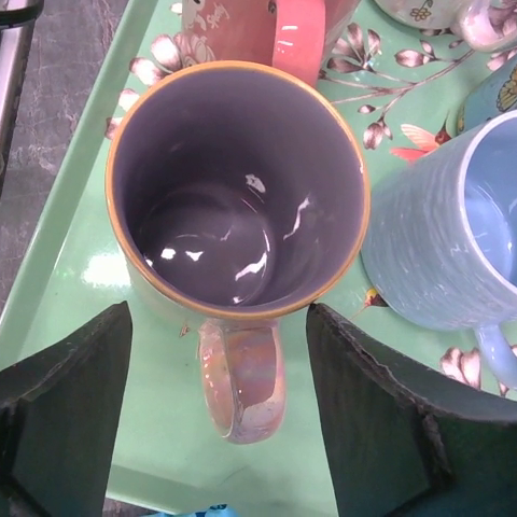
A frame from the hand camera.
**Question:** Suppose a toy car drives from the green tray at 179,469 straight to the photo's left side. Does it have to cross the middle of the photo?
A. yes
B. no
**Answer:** B

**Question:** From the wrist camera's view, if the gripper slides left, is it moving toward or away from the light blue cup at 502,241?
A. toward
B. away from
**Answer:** B

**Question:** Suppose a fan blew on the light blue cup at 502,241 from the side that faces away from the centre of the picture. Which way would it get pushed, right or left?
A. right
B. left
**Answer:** B

